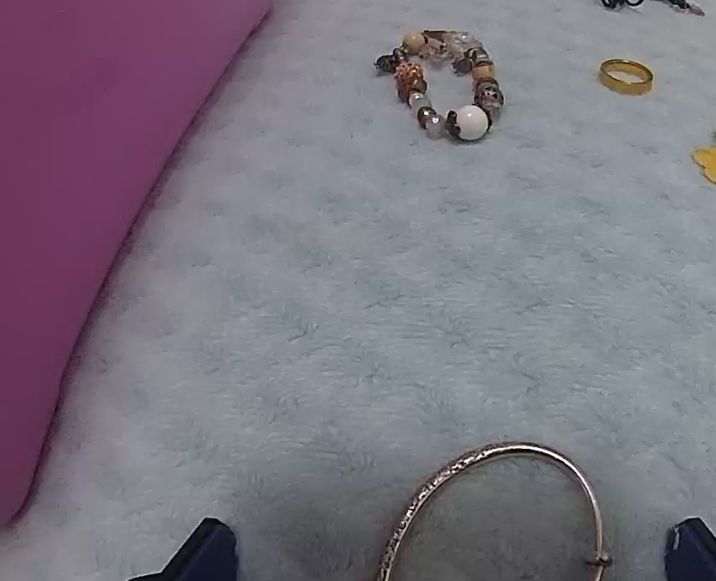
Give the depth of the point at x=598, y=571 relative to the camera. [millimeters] about 84 millimeters
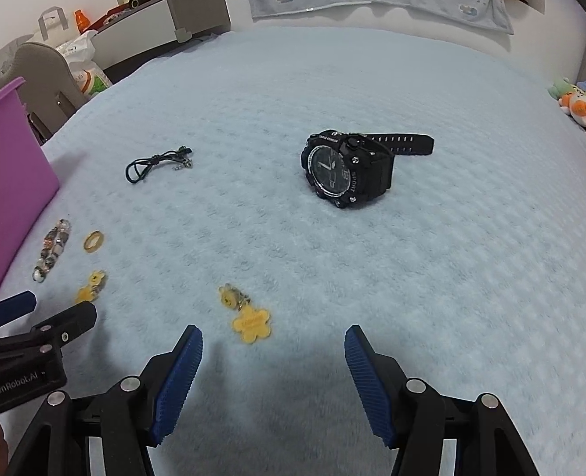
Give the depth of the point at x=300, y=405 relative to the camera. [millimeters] about 111 millimeters
